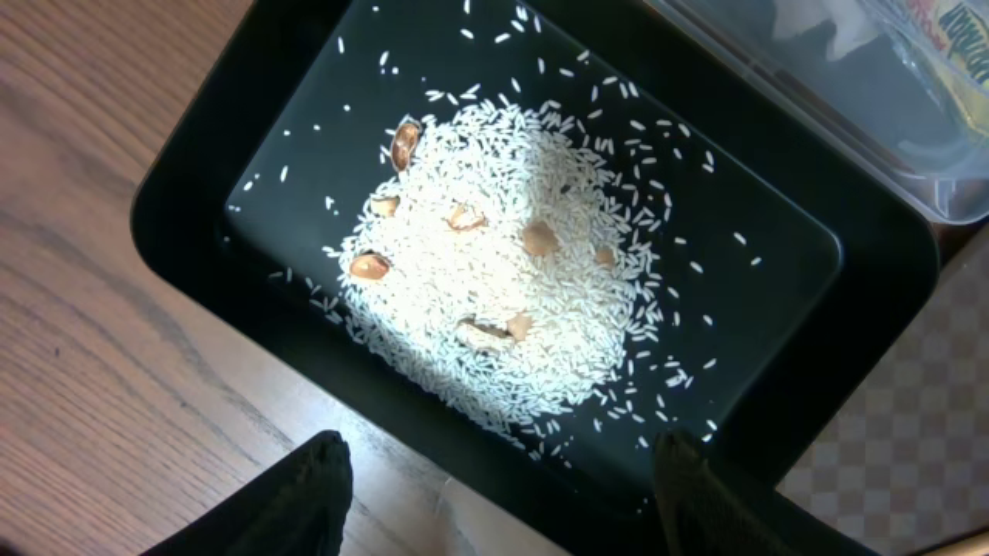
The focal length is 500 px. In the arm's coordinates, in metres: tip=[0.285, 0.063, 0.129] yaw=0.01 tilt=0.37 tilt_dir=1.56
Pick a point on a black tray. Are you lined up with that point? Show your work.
Black tray: pixel (812, 311)
Where the gripper would land: (493, 327)
Offset right in the picture ≈ 0.147 m
Offset up in the picture ≈ 0.009 m
Picture right, in the arm's axes = (cos(yaw), sin(yaw)) = (cos(0.01), sin(0.01)) = (1.000, 0.010)
Picture up, in the arm's axes = (-sin(yaw), cos(yaw)) = (-0.010, 1.000)
Move = offset right × picture right + offset up × picture up = 0.147 × (1.000, 0.010) + 0.009 × (-0.010, 1.000) = (0.147, 0.010) m
Target = tip + move = (0.285, 0.063) + (0.147, 0.010) = (0.432, 0.073) m
Length of the move = √(0.147² + 0.010²) = 0.147 m
Lined up (within 0.02 m)? 0.147 ≥ 0.02, so no
